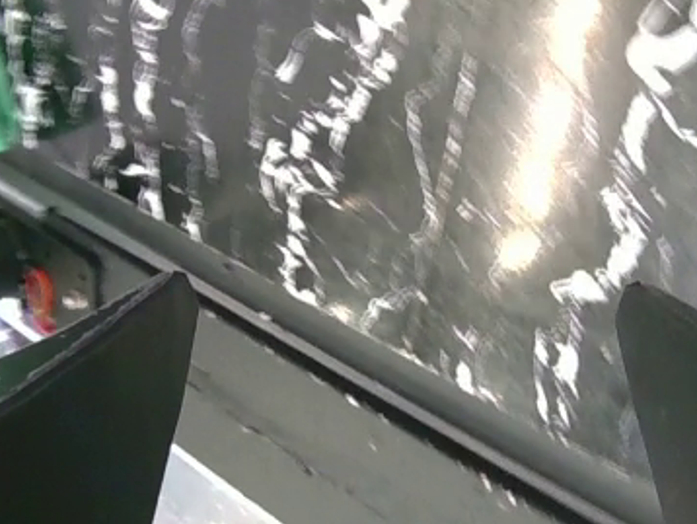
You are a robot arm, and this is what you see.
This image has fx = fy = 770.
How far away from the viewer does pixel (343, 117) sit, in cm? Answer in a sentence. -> From the viewpoint of this photo, pixel (343, 117) is 36.9 cm away.
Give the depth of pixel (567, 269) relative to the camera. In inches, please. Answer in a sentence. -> The distance from the camera to pixel (567, 269) is 12.6 in.
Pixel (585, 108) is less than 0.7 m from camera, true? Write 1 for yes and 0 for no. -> 1
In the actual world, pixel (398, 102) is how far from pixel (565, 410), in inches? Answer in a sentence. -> Taking depth into account, pixel (398, 102) and pixel (565, 410) are 6.3 in apart.
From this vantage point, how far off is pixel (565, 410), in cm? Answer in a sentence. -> The estimated depth of pixel (565, 410) from the camera is 34.6 cm.
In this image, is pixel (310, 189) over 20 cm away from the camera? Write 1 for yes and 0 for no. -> 1
